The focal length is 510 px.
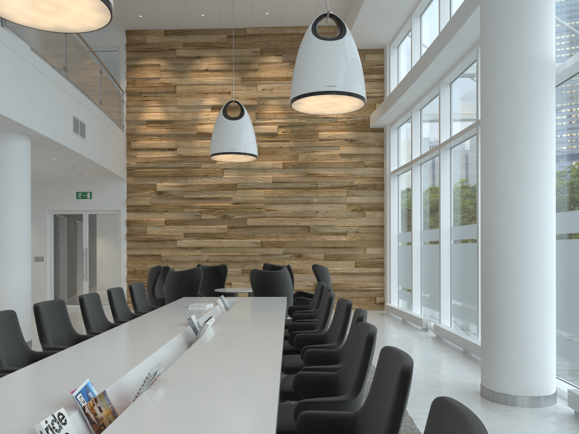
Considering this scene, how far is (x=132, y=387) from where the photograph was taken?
9.07 ft

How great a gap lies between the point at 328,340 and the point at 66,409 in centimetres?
289

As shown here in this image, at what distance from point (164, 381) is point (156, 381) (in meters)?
0.04

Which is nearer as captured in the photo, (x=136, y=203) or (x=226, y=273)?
(x=226, y=273)

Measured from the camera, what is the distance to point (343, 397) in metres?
2.71

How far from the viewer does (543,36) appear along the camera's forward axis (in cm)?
474

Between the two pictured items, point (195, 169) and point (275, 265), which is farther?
point (195, 169)

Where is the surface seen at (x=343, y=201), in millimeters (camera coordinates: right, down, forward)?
(1276, -370, 12162)

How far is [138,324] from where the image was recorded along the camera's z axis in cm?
464

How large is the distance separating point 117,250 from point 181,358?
32.4ft

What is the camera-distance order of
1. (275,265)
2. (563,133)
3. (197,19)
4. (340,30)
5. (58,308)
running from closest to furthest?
(58,308), (563,133), (340,30), (275,265), (197,19)

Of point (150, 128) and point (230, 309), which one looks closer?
point (230, 309)

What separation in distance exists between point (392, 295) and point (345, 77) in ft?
23.3

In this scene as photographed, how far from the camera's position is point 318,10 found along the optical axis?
38.2 ft

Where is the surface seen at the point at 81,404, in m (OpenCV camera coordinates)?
(-0.90, 0.80, 2.16)

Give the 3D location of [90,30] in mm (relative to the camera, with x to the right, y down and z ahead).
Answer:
(-1509, -1408, 3995)

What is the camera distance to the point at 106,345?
11.9ft

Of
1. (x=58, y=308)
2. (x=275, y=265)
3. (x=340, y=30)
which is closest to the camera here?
(x=58, y=308)

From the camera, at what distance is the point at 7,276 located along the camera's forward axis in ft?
23.4

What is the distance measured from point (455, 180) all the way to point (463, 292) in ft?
6.02

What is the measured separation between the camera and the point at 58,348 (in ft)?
13.7

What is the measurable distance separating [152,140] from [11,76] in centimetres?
576

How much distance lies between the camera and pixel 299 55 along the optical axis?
19.4ft
